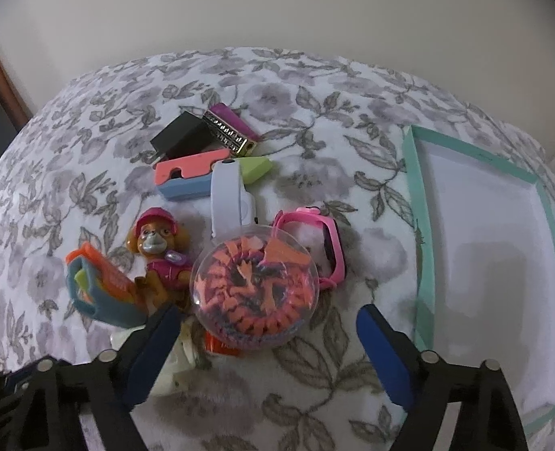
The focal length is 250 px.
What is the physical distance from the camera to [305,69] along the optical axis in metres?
0.32

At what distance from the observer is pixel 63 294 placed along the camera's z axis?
0.16 meters

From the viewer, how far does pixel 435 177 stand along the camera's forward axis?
213mm

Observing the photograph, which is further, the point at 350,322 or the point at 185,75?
the point at 185,75

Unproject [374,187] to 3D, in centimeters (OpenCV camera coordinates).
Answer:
(8.8, -3.5, 21.1)

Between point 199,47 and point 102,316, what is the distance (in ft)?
1.72

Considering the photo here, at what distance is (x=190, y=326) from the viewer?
0.512ft

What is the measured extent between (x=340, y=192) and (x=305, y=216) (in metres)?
0.05

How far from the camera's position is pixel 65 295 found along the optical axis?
0.16 metres

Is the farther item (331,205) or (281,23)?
(281,23)

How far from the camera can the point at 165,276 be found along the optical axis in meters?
0.15

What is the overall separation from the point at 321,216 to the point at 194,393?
156 millimetres

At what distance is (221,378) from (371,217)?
167 mm

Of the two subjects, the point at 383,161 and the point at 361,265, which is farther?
the point at 383,161

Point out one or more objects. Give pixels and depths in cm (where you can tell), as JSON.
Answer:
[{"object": "pink cap", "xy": [156, 215], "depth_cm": 16.0}, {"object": "plain pale wall", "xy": [262, 5]}]

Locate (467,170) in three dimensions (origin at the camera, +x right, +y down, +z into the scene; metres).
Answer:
(0.219, -0.065, 0.219)

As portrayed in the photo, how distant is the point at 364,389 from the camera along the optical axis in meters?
0.13

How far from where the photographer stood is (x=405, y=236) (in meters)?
0.19
